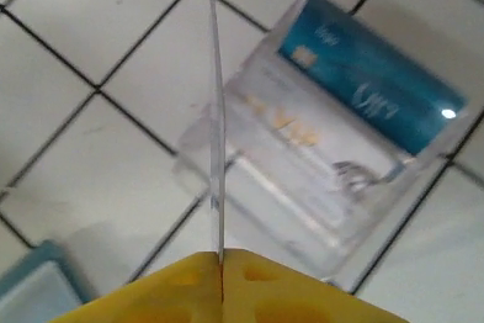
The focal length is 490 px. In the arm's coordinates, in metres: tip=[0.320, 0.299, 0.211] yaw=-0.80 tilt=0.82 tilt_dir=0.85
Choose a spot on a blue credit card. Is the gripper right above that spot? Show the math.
Blue credit card: at (358, 68)
Spot straight below the gripper: (251, 279)
Error right in the image ≈ 0.060 m
Error up in the image ≈ 0.096 m
Image right, in the arm's axes = (cos(yaw), sin(yaw)) = (cos(-0.80), sin(-0.80)) = (0.697, -0.717)
Image up, in the arm's axes = (-sin(yaw), cos(yaw)) = (0.717, 0.697)
Move = error right × image right + error up × image up = 0.060 × (0.697, -0.717) + 0.096 × (0.717, 0.697) = (0.111, 0.024) m
Goal = tip + move = (0.320, 0.299) + (0.111, 0.024) = (0.431, 0.323) m
Length of the move = √(0.111² + 0.024²) = 0.114 m
Lined up (within 0.02 m)? 0.114 ≥ 0.02, so no
